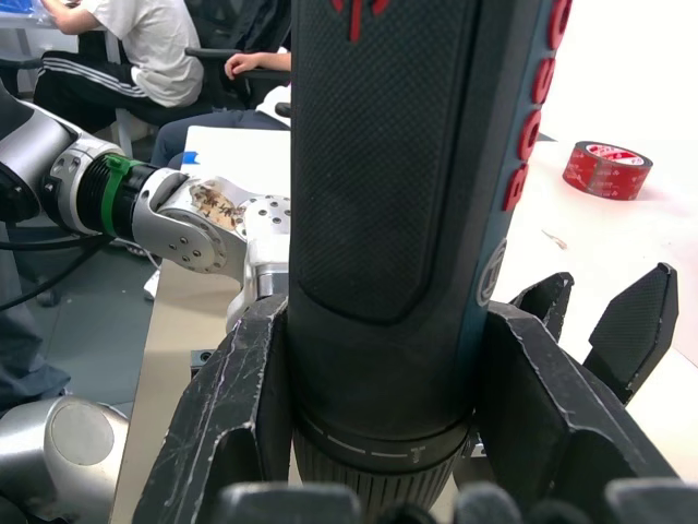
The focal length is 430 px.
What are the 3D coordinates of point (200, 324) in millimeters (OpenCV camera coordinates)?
(-106, 46, 299)

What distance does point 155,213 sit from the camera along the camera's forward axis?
0.895 feet

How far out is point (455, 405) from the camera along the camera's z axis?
0.075 metres

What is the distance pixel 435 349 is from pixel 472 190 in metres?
0.025

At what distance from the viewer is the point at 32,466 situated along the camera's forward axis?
0.330 meters

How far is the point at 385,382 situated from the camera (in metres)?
0.068

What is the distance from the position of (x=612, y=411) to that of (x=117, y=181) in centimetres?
29.8

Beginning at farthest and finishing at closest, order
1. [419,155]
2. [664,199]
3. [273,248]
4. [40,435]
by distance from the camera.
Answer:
[664,199] → [40,435] → [273,248] → [419,155]

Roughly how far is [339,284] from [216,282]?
296mm

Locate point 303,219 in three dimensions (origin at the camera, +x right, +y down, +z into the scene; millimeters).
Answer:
(-7, -6, 64)

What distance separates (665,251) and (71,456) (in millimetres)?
623

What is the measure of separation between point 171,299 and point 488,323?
0.288 m

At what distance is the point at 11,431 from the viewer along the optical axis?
0.340 metres

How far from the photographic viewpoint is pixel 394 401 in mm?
70

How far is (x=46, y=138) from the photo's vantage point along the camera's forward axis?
0.279 metres

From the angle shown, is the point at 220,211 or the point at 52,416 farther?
the point at 52,416

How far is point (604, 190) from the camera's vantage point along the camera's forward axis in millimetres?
589

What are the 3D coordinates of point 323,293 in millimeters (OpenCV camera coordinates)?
(-4, 5, 65)

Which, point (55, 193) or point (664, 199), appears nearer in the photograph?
point (55, 193)

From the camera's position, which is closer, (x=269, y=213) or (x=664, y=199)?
(x=269, y=213)

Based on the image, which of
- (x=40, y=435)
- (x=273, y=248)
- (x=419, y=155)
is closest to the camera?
(x=419, y=155)

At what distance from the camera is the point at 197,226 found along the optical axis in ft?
0.905

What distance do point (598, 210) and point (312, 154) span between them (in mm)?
594
